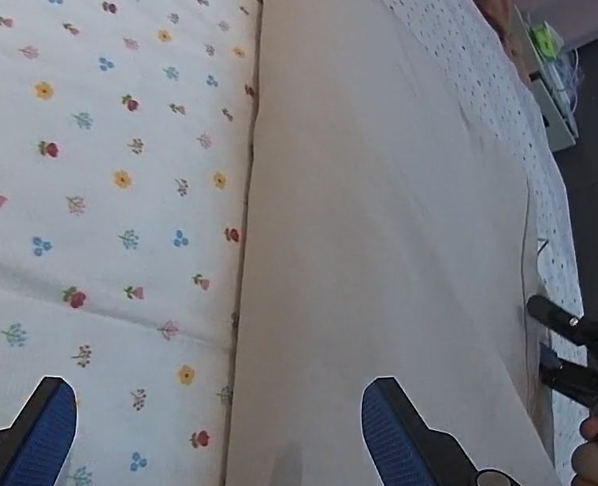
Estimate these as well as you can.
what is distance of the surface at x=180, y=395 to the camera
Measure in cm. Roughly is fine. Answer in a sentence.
The photo places the surface at x=180, y=395 at a depth of 17 cm.
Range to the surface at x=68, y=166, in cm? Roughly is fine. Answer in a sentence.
Looking through the camera, the surface at x=68, y=166 is about 16 cm away.
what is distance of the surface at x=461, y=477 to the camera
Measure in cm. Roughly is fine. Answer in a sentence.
The surface at x=461, y=477 has a depth from the camera of 8 cm.
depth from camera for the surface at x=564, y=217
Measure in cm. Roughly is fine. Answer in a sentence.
The surface at x=564, y=217 appears at a camera distance of 82 cm.
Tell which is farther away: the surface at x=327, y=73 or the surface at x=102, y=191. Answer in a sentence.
When the surface at x=327, y=73 and the surface at x=102, y=191 are compared by camera distance, the farther is the surface at x=327, y=73.
